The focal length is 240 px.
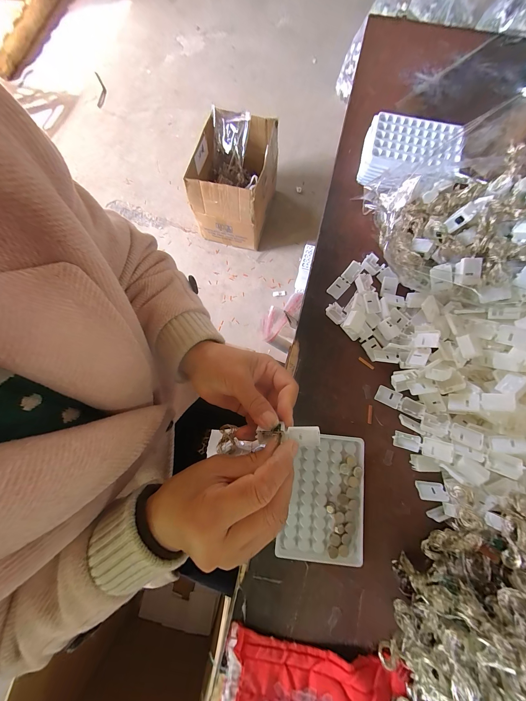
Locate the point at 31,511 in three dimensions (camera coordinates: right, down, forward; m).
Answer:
(-0.147, 0.102, 0.153)

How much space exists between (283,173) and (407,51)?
3.061 feet

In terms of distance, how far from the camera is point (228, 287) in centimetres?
111.9

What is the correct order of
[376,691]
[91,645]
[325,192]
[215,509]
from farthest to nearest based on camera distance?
[325,192], [91,645], [376,691], [215,509]

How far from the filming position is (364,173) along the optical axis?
0.351 meters

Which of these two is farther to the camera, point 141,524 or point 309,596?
point 309,596

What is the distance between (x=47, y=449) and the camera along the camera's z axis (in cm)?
16.5

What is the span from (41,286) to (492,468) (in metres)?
0.431

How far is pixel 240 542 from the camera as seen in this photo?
15.9 centimetres

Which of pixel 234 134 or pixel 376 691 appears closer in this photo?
pixel 376 691

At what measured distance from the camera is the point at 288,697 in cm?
23.4

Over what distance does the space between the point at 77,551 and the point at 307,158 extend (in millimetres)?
1800

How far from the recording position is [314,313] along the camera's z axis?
1.064 feet

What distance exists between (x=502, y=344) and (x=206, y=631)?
1130mm

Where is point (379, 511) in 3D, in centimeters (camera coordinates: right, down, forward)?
(13.3, 18.3, 27.4)

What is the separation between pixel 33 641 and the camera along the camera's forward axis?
0.195 meters

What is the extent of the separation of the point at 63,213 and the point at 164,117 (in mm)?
1720

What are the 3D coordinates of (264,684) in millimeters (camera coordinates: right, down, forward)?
(2, 326, 235)

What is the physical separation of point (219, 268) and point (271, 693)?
1169 millimetres

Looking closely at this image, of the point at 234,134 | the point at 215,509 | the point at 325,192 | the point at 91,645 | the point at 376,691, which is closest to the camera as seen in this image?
the point at 215,509

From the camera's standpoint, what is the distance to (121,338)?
0.223 meters

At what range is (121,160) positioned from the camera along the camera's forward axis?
4.094 feet

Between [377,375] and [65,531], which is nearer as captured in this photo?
[65,531]
